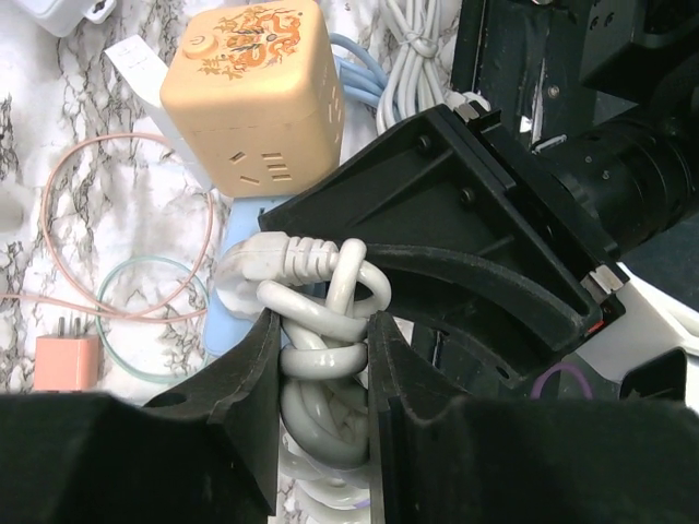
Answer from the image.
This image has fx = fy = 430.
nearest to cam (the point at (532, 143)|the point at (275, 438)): The point at (275, 438)
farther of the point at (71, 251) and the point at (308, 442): The point at (71, 251)
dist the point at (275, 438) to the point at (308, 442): 1.1 inches
